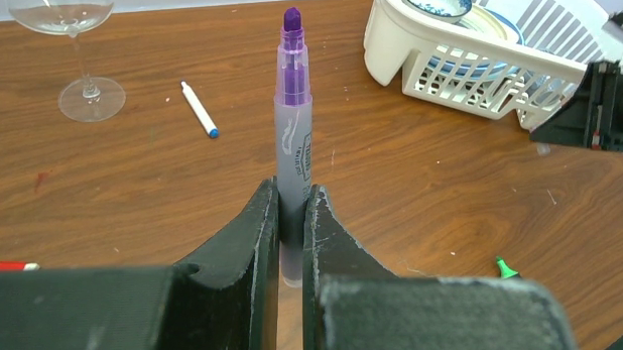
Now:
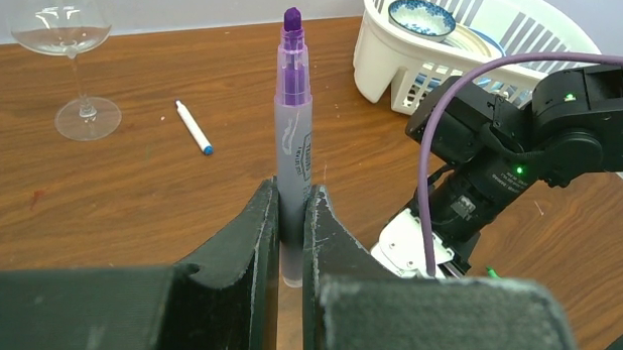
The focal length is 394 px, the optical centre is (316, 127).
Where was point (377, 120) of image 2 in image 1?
[388, 103]
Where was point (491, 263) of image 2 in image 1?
[501, 253]
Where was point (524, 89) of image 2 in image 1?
[541, 74]
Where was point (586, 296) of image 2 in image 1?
[597, 287]
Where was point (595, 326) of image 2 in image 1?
[605, 318]
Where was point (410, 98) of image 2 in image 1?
[422, 81]
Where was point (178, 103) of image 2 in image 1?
[184, 84]
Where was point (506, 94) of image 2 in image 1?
[522, 79]
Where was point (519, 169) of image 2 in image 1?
moved
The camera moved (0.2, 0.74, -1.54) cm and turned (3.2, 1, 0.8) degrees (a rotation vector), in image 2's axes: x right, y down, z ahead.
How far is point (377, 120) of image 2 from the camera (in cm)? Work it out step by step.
In image 1: (388, 103)
Lens distortion: small
Corrected for the turn = (388, 103) rotated by (-3.2, -1, -0.8) degrees = (381, 124)
Parallax in x = 381 − 377 = 4 px, too small to triangulate
Depth ≈ 65.0 cm
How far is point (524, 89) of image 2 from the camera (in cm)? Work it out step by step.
In image 1: (541, 74)
Lens distortion: small
Corrected for the turn = (541, 74) rotated by (-3.2, -1, -0.8) degrees = (530, 94)
Parallax in x = 530 − 524 = 6 px, too small to triangulate
Depth ≈ 57.0 cm
